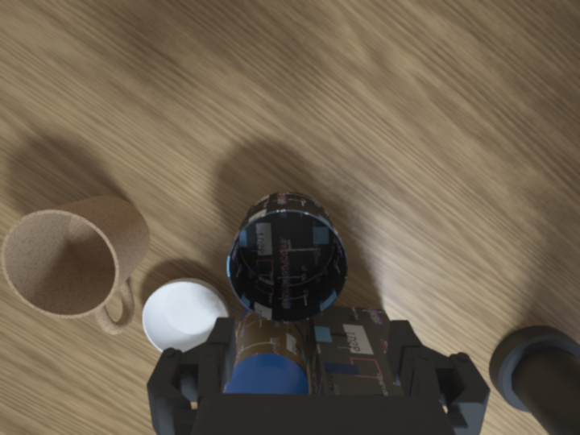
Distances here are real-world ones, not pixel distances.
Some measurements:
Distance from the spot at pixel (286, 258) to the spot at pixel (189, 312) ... 11 centimeters
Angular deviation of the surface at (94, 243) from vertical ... 90°
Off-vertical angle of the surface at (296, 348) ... 0°
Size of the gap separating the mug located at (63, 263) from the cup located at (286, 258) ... 8 centimeters
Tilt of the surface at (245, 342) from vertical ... 0°
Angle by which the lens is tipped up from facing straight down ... 14°
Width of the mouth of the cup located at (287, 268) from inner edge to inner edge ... 9 centimeters
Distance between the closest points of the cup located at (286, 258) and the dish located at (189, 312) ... 3 centimeters
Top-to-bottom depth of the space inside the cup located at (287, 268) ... 7 centimeters
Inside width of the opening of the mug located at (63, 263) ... 8 centimeters
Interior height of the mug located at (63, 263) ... 7 centimeters
